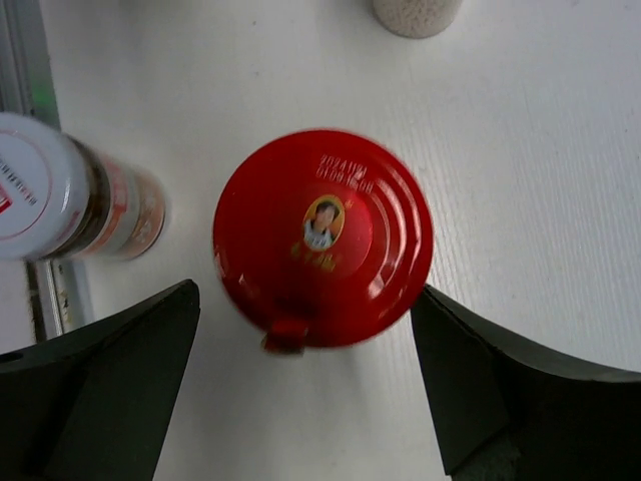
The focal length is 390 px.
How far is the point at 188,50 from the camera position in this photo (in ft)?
0.83

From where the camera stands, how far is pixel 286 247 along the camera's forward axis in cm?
11.3

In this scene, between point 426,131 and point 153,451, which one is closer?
point 153,451

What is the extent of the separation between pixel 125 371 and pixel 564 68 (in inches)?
11.48

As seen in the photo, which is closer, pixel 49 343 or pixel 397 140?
pixel 49 343

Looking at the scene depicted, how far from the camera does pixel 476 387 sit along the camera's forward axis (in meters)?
0.09

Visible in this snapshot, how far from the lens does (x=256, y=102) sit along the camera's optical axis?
0.828 feet

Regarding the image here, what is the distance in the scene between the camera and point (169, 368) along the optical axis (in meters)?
0.12

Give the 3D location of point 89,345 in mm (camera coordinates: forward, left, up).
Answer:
(84, 50, -21)

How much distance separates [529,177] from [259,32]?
7.74 inches

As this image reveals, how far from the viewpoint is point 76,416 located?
7.6cm

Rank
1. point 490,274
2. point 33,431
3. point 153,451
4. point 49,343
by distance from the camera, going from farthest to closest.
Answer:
point 490,274, point 153,451, point 49,343, point 33,431

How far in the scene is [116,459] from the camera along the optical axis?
91 millimetres

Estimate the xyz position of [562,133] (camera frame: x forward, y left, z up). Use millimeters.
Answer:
(246, -153, 71)

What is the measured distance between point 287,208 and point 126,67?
0.21 m

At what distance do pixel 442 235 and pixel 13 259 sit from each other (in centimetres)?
22.1

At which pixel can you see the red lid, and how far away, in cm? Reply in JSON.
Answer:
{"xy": [323, 235], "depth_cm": 11.2}

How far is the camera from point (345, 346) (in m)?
0.12
